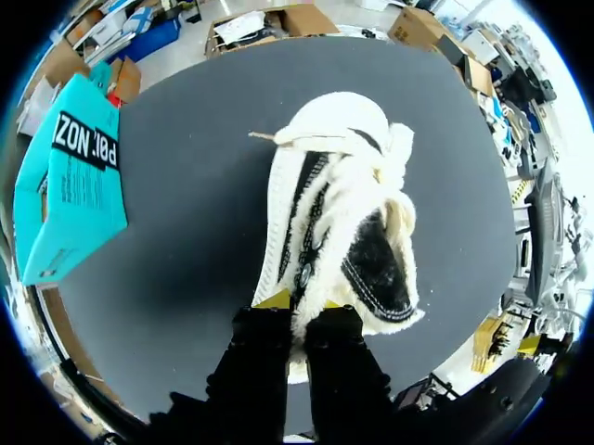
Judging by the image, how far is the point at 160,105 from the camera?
21.5cm

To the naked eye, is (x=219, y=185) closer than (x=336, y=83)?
Yes

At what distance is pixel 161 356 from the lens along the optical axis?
19.0 centimetres

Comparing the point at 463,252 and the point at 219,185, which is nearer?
the point at 219,185

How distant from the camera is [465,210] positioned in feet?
0.851

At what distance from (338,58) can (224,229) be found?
32.6 centimetres

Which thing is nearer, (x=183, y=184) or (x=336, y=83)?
(x=183, y=184)

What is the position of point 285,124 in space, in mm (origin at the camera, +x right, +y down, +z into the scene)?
(-17, -119, 232)

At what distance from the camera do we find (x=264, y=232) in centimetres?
22.1

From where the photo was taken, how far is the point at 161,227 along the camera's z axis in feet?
0.682

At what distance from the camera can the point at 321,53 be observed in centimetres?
24.7

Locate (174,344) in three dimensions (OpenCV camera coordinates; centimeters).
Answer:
(-18.2, 18.5, 19.7)

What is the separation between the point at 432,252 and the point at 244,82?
0.378 meters

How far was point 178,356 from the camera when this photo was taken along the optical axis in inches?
7.68

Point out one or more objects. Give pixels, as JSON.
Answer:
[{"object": "shoe", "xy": [333, 223]}]

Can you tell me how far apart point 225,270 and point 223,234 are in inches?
1.69

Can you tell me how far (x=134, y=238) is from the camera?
20.2cm

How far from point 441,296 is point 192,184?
40.7 cm
